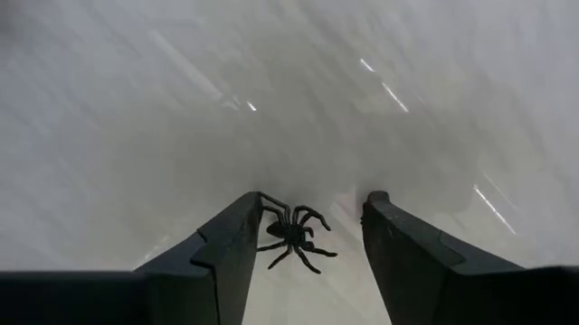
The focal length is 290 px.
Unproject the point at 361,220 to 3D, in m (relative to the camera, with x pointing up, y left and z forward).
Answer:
(-0.021, -0.026, 0.104)

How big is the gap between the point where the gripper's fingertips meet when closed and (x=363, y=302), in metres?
0.04

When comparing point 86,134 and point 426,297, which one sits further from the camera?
point 86,134

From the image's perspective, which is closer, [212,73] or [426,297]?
[426,297]

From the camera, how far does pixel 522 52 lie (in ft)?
0.27

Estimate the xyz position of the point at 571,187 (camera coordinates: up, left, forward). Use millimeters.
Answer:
(-8, -91, 94)

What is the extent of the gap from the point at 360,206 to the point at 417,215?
2.0 centimetres

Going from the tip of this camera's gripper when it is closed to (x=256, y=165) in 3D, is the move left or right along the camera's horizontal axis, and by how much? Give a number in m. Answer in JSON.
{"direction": "left", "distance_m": 0.020}

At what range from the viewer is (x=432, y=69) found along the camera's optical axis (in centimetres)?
8.4

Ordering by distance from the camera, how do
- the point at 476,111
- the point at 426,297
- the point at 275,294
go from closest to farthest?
1. the point at 426,297
2. the point at 476,111
3. the point at 275,294

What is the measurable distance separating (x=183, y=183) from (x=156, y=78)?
34 mm

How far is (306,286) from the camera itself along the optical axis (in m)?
0.11

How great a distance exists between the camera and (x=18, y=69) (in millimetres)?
90

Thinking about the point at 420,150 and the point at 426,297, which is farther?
the point at 420,150

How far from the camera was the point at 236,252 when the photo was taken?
74mm

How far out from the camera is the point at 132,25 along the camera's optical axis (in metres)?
0.08

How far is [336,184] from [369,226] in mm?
17

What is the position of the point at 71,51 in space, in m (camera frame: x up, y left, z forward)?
(0.033, 0.064, 0.087)

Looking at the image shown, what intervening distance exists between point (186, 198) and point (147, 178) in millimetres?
15

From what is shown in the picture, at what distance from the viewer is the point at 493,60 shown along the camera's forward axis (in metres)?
0.08

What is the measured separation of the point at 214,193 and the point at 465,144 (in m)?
0.08

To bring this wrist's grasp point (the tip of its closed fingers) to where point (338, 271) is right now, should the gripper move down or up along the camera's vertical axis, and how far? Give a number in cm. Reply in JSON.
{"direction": "down", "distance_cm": 2.2}

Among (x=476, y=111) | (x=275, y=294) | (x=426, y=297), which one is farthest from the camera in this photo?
(x=275, y=294)

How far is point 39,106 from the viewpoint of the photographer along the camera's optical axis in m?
0.09

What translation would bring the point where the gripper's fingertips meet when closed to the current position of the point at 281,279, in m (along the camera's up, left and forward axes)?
(-0.025, 0.012, 0.001)

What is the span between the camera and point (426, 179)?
0.10m
